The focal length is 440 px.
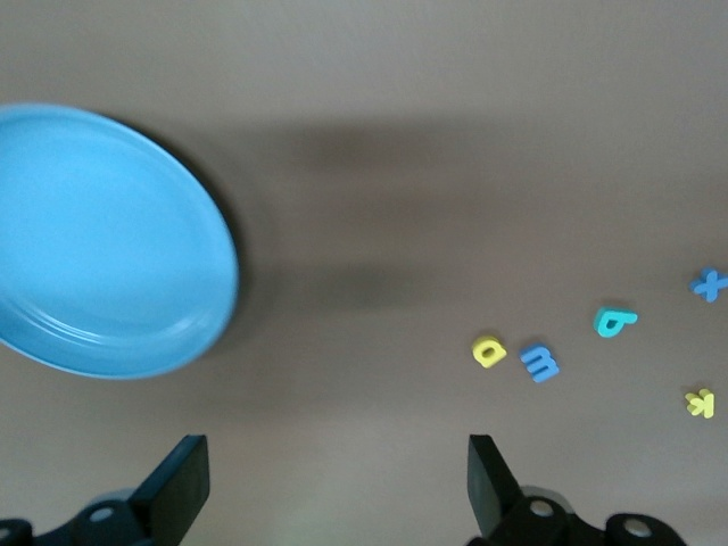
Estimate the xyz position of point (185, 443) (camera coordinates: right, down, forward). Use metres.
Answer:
(-0.058, 0.052, 0.139)

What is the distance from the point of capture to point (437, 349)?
1.241ft

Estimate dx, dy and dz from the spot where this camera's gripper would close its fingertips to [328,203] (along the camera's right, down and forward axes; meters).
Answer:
(-0.018, -0.116, 0.151)

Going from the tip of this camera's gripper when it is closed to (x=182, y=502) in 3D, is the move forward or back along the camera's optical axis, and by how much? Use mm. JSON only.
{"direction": "back", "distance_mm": 36}

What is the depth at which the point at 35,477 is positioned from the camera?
1.375ft

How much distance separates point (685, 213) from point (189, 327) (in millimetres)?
391

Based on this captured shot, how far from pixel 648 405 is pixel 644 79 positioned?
0.992ft

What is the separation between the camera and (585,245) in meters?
0.342

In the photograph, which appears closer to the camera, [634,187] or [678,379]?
[634,187]

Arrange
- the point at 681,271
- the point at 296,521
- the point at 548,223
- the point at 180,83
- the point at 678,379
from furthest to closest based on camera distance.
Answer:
the point at 296,521 > the point at 678,379 > the point at 681,271 > the point at 548,223 > the point at 180,83

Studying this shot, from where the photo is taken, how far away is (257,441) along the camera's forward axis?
414 millimetres

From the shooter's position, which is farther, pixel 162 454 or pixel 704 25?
pixel 162 454

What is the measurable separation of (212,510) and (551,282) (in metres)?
0.404

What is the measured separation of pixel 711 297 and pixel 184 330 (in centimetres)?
42.8

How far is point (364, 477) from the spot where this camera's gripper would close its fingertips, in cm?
31.3

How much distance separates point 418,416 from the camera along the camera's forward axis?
1.350 ft

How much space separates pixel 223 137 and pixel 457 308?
0.218 meters

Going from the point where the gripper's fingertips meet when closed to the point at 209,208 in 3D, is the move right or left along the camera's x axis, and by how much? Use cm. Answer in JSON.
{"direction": "left", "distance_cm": 9.4}

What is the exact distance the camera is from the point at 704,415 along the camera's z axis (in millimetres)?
426

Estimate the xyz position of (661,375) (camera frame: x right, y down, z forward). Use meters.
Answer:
(0.275, 0.091, 0.408)

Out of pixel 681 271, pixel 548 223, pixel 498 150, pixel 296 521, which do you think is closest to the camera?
pixel 498 150

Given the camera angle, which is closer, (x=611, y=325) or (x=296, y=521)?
(x=611, y=325)

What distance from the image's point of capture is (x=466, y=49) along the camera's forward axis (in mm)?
277

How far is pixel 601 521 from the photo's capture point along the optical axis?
0.500 meters

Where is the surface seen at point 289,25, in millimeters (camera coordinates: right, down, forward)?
(-47, -153, 265)

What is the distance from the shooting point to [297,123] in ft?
0.952

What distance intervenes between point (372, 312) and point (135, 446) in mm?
261
